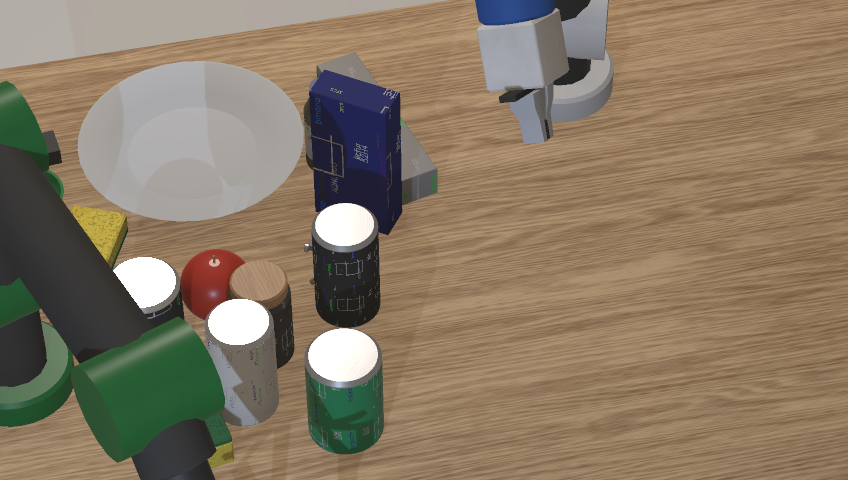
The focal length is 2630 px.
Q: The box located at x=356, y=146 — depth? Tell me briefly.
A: About 8.8 ft.
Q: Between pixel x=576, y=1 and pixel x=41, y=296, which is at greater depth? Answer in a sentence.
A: Pixel x=576, y=1 is the farther one.
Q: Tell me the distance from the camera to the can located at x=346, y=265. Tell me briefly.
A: Depth: 8.5 ft.
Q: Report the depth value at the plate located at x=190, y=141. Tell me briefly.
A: About 9.3 ft.
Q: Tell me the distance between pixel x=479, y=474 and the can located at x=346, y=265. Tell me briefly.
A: About 0.8 ft.
